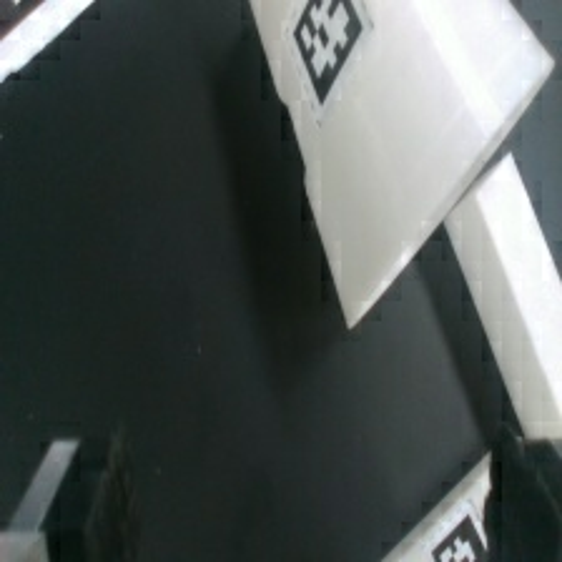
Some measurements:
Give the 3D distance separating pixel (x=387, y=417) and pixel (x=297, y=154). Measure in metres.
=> 0.086 m or so.
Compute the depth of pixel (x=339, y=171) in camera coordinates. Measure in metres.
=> The depth is 0.141 m.
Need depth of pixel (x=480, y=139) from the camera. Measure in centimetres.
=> Roughly 13.0 cm from the viewpoint.
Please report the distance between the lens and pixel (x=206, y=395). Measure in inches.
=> It's about 7.4 in away.
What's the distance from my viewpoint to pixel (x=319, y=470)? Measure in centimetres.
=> Pixel (x=319, y=470) sits about 18.9 cm away.
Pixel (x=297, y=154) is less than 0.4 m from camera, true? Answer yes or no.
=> Yes.
